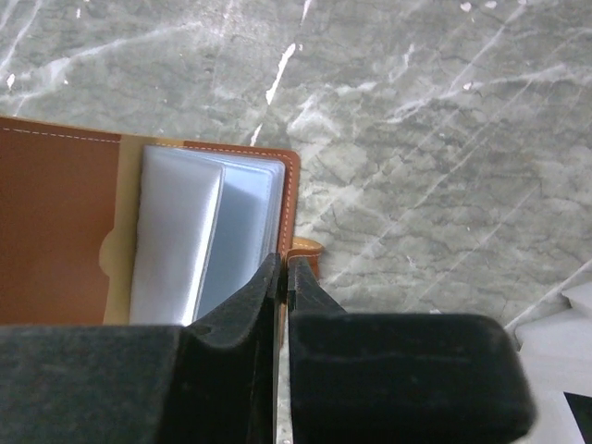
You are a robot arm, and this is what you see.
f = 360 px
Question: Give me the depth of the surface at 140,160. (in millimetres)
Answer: Approximately 170 millimetres

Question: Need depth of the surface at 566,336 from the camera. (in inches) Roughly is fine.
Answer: Approximately 6 inches

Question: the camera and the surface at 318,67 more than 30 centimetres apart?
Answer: No

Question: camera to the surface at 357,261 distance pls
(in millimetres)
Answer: Approximately 180 millimetres

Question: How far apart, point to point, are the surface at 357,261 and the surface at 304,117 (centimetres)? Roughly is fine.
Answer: Approximately 8 centimetres

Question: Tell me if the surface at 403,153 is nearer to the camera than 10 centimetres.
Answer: No

